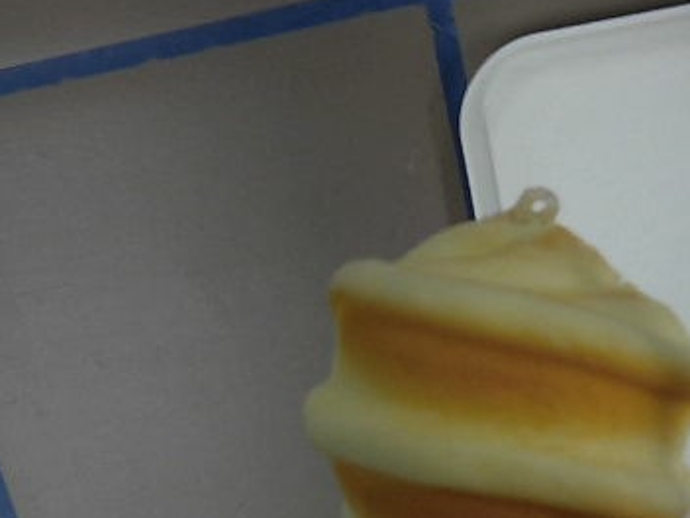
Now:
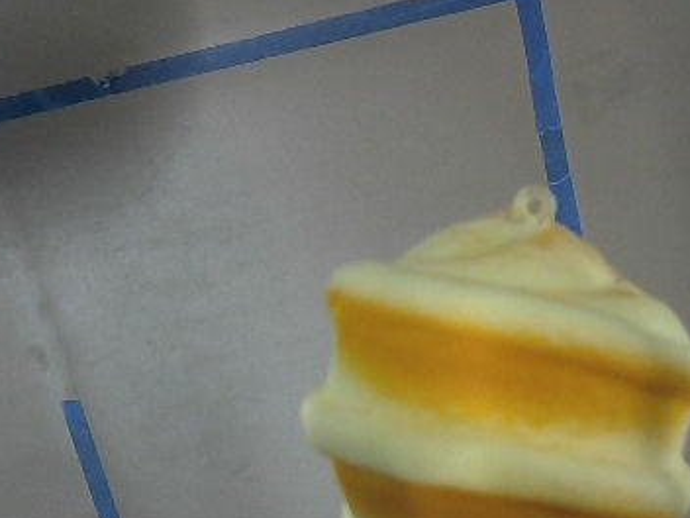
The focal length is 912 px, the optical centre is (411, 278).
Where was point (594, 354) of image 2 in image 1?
moved
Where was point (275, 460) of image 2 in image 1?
out of view
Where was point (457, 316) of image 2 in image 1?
moved
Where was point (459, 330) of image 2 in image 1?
moved
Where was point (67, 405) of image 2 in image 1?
out of view
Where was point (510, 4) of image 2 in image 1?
out of view
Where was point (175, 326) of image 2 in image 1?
out of view
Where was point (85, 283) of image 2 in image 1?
out of view
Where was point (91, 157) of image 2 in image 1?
out of view
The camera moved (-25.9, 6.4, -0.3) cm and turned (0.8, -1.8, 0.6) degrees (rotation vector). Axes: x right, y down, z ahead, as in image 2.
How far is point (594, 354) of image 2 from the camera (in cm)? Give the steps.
Same point in image 1: it moved, so can't triangulate
Depth ≈ 12.9 cm
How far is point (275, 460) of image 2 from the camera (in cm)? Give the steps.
Same point in image 1: out of view, so can't triangulate
Depth ≈ 43.8 cm
